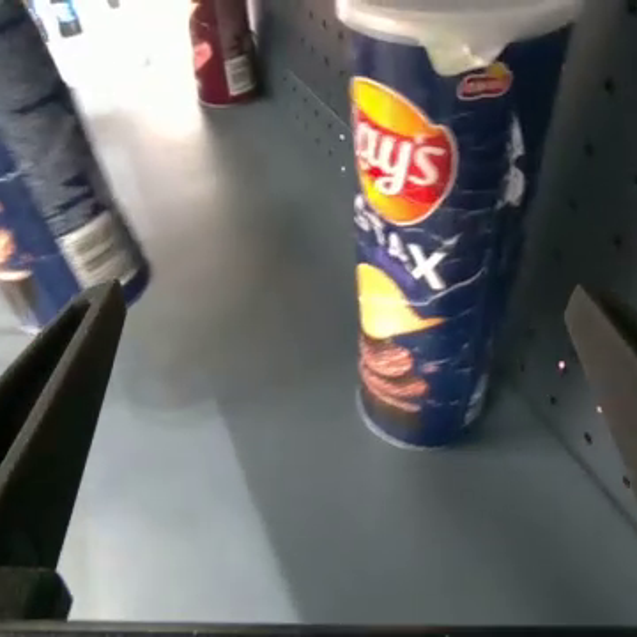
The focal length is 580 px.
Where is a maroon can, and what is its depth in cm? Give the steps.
Position in the image: (223, 46)
Opposite edges: (193, 55), (254, 47)
Size in the image = √((254 − 193)² + (55 − 47)²) = 62 px
Actual size ≈ 5.7 cm
Depth = focal length × actual size / size in the image = 580 × 5.7 / 62 = 53.3 cm
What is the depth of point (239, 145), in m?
0.515
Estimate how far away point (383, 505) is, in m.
0.279
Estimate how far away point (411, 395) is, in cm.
26.4
